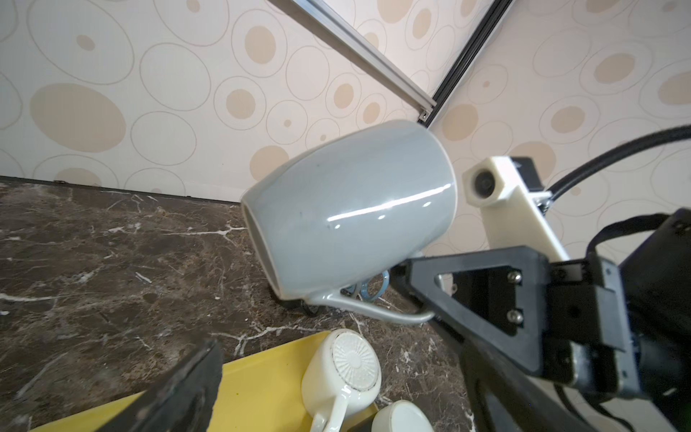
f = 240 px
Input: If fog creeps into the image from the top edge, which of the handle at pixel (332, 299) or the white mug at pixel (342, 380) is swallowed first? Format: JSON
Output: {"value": "the handle"}
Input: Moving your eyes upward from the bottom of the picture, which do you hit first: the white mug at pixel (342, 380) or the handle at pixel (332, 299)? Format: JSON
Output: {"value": "the white mug"}
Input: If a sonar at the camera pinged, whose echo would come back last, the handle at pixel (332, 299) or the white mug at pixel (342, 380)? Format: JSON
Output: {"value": "the white mug"}
